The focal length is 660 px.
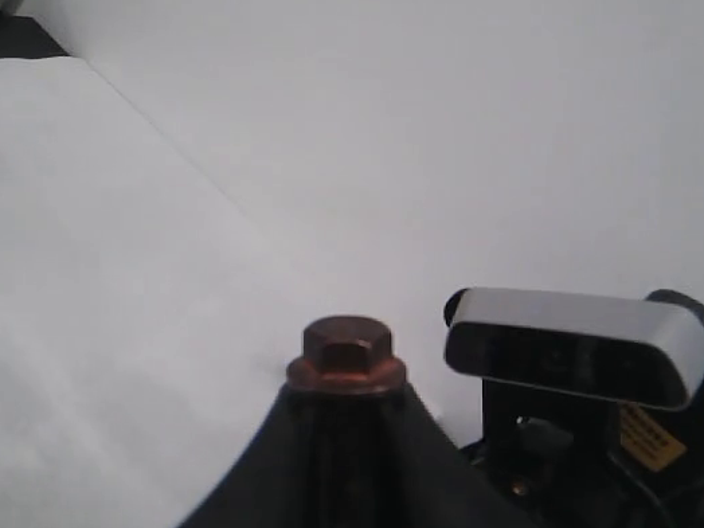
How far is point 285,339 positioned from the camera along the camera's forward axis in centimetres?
64.0

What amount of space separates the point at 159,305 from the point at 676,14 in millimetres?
488

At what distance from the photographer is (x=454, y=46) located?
0.612m

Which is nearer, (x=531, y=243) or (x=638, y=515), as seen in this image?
(x=638, y=515)

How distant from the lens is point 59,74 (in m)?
0.676

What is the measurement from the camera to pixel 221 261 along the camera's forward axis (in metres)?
0.650

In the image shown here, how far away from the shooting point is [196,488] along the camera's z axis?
44.4 cm

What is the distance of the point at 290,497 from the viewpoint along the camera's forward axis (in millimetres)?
80

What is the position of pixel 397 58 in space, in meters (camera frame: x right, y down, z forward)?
(0.043, -0.197, 0.631)

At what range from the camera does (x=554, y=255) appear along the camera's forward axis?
2.141ft

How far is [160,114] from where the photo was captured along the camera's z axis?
726 millimetres

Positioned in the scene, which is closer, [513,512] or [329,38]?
[513,512]

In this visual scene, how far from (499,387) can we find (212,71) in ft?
1.839

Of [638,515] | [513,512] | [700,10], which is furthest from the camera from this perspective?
[700,10]

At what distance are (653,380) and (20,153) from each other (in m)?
0.523

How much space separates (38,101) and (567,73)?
0.486m

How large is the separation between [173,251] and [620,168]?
41.2cm

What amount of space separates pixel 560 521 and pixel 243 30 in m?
0.584

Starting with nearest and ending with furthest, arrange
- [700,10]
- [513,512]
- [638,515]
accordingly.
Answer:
1. [513,512]
2. [638,515]
3. [700,10]

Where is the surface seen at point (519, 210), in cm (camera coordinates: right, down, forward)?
(16.2, -5.2, 64.6)

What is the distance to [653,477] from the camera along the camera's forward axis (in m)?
0.213

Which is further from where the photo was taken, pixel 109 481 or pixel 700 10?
pixel 700 10

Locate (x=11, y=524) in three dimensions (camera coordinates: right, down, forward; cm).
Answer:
(-17.4, 13.3, 34.3)
